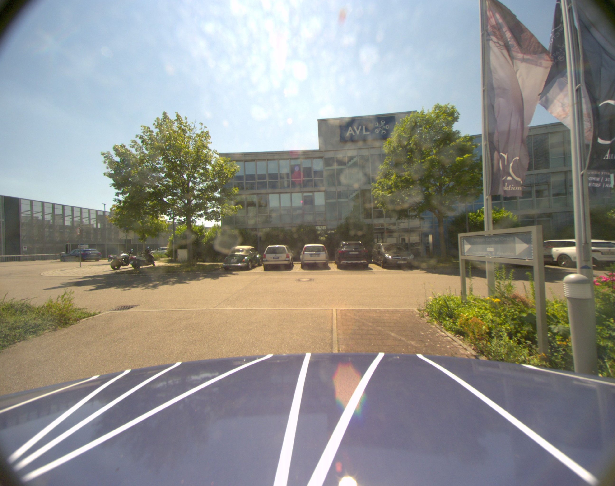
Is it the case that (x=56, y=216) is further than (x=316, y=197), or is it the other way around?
(x=56, y=216)

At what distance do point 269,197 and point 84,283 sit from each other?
15897 mm

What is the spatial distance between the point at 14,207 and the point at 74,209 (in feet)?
23.5

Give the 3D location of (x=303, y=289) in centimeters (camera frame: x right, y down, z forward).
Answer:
(-18, 165, 806)

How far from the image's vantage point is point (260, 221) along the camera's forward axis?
2278cm

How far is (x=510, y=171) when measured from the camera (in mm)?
3995

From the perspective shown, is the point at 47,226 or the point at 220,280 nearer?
the point at 220,280

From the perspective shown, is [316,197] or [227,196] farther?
[316,197]

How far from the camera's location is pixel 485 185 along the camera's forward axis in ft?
12.9

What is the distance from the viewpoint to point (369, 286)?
28.2 ft

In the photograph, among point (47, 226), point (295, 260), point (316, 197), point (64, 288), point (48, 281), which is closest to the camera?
point (64, 288)

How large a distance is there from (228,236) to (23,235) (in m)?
35.9

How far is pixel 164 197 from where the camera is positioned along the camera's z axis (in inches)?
578

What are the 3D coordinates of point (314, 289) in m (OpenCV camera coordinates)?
(0.20, 1.65, 8.06)

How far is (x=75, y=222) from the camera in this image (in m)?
37.2

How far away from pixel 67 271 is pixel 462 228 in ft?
98.3

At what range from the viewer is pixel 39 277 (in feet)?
40.3

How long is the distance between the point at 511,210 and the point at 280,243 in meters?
22.0

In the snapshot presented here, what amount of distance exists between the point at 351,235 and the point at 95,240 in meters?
48.6

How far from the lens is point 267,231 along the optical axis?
65.1 ft

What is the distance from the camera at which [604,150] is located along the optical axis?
7.79 ft

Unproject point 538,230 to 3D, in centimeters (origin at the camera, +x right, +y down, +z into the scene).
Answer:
(2119, -135, 1987)

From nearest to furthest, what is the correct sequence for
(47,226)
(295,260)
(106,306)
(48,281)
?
1. (106,306)
2. (48,281)
3. (295,260)
4. (47,226)
